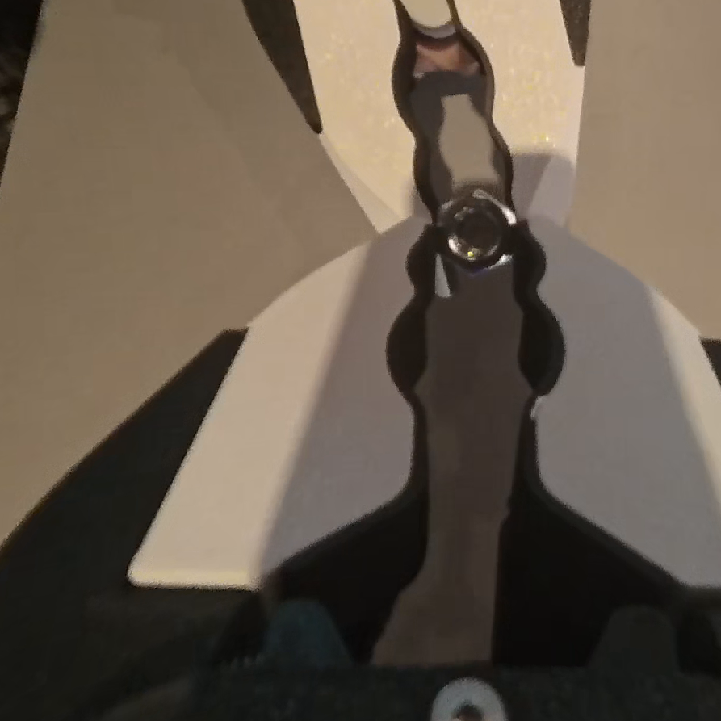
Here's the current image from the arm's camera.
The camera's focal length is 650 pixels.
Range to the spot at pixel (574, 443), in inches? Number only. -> 3.0
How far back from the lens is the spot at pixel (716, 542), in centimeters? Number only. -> 6.5
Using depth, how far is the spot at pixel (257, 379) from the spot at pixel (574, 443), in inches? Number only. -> 1.6
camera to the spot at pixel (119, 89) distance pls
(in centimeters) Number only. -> 31.8
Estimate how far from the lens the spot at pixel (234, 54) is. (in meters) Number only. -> 0.305
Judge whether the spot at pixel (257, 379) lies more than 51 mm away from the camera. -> yep
